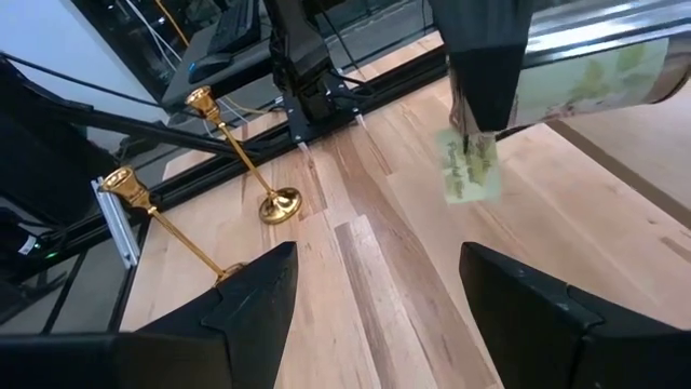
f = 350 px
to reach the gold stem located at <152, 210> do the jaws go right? no
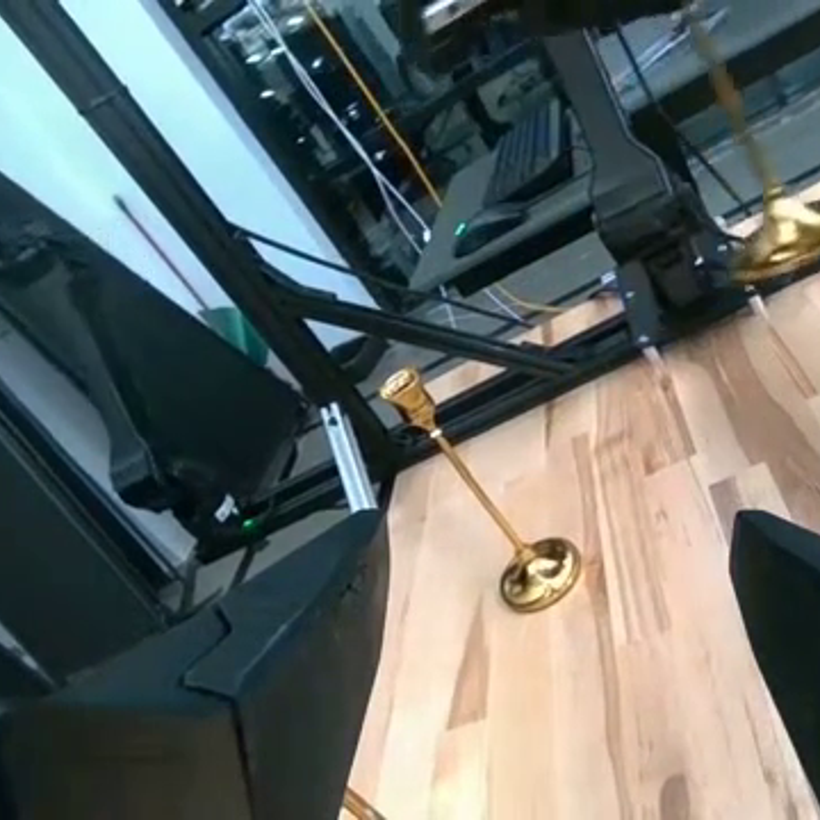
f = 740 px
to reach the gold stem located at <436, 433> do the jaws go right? no
